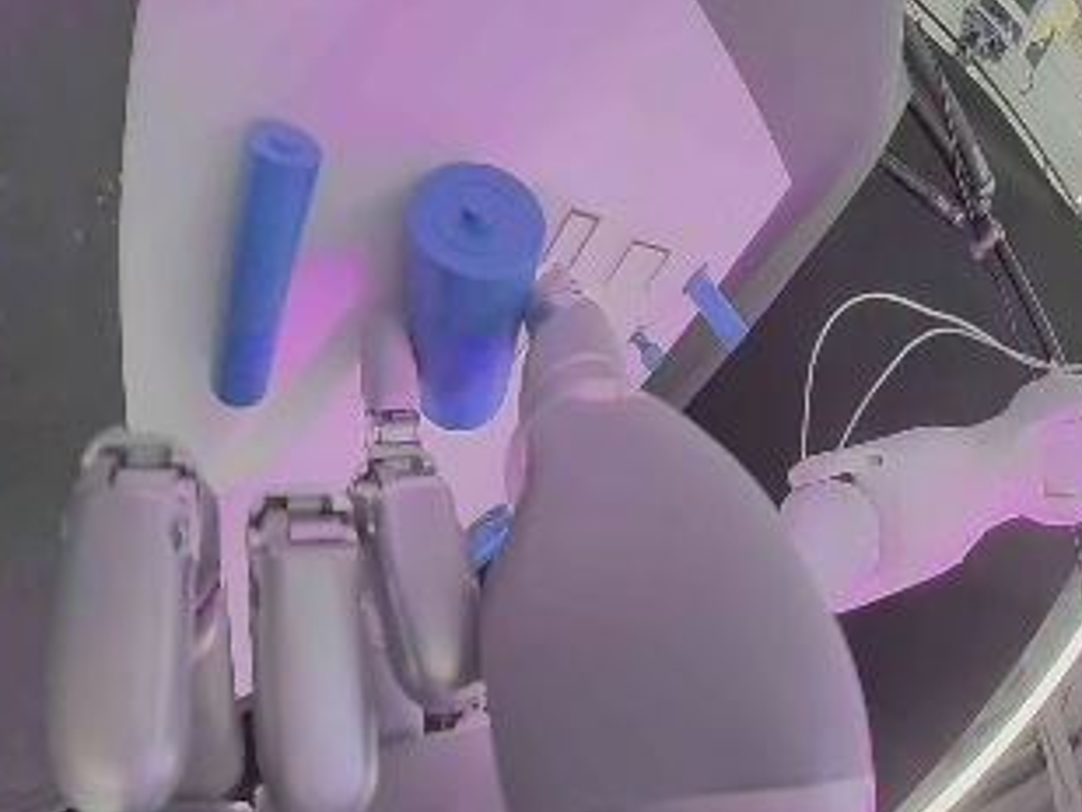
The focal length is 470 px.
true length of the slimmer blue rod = 5 cm
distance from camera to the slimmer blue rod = 8 cm
